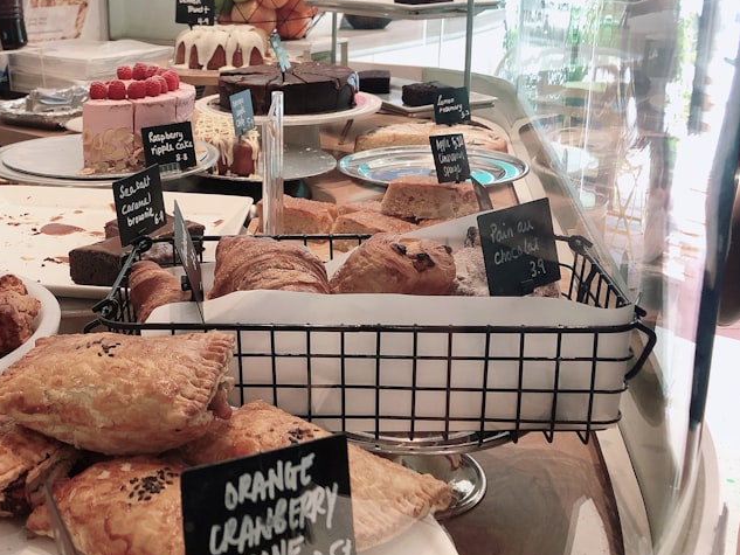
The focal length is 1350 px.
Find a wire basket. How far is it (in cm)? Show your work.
Pixel: (435, 365)
Endpoints: (89, 327), (636, 369)
Size in pixels = sqrt((636 - 89)^2 + (369 - 327)^2) = 549 px
True size: about 39.2 cm
Depth = focal length * true size / size in pixels = 1350 * 39.2 / 549 = 96.4 cm
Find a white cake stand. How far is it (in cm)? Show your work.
Pixel: (306, 133)
Endpoints: (199, 110), (379, 110)
Size in pixels = 379 - 199 = 180 px
True size: about 27.9 cm
Depth = focal length * true size / size in pixels = 1350 * 27.9 / 180 = 209.2 cm
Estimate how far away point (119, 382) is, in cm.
89.6
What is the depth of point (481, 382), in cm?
96.0
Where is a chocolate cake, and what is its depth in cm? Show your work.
Pixel: (294, 87)
Endpoints: (218, 87), (358, 88)
Size in pixels = sqrt((358 - 218)^2 + (88 - 87)^2) = 140 px
True size: about 22.1 cm
Depth = focal length * true size / size in pixels = 1350 * 22.1 / 140 = 213.1 cm
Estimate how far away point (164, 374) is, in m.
0.89
